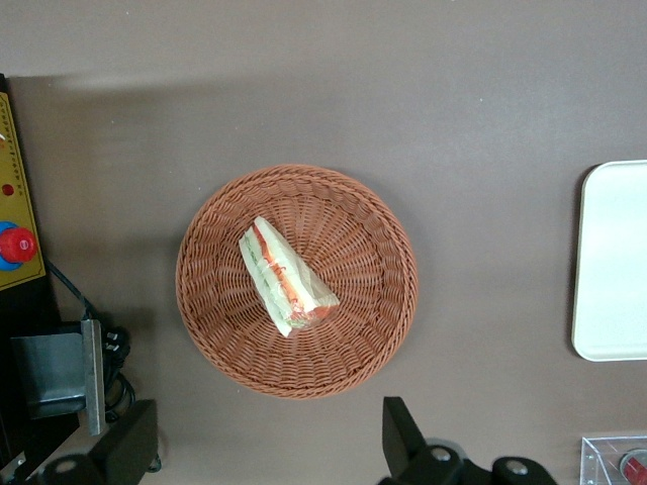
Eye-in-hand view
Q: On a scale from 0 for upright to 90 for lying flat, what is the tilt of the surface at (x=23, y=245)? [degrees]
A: about 6 deg
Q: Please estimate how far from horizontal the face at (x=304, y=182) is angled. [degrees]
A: about 61 deg
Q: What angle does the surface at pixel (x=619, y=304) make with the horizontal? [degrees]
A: about 1 deg
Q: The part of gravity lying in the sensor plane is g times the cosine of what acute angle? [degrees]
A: about 80 deg
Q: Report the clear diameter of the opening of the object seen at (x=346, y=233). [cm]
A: about 27.3 cm
